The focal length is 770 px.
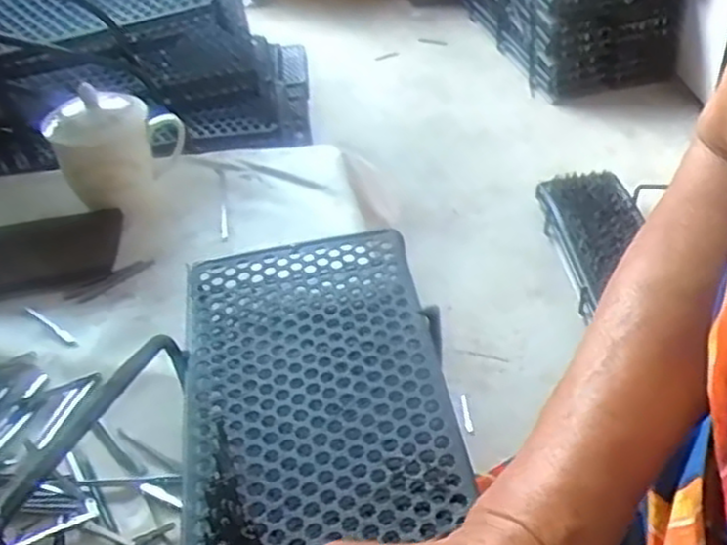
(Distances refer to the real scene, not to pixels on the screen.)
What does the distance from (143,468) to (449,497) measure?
216mm

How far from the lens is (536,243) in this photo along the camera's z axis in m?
1.488

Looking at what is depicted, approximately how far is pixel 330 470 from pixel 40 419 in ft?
0.795

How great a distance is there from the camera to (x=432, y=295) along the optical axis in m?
1.407

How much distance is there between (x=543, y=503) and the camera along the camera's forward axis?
0.921ft

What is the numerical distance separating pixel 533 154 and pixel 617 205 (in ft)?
1.187

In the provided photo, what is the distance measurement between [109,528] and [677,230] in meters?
0.359

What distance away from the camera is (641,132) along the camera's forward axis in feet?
5.827

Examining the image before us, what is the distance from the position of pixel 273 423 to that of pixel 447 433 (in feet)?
0.314

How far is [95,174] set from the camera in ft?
2.157

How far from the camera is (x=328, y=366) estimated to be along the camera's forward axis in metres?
0.452

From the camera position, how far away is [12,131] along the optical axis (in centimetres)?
80.1

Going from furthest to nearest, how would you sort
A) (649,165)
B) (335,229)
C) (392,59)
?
(392,59) > (649,165) > (335,229)

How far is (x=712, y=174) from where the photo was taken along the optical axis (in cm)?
33.1

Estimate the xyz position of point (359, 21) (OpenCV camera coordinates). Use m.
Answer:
(-0.015, -0.831, 2.569)

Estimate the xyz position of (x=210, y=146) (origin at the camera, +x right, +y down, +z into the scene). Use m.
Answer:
(-0.171, -0.141, 0.865)

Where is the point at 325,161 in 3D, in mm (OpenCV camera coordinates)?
(-36, -106, 738)

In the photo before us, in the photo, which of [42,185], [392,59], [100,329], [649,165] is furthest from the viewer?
[392,59]

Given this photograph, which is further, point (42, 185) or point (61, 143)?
point (42, 185)

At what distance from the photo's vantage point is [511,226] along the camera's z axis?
1.542 meters

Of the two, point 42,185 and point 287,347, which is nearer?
point 287,347

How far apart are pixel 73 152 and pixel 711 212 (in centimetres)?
50.0

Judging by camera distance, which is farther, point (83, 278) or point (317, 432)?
point (83, 278)
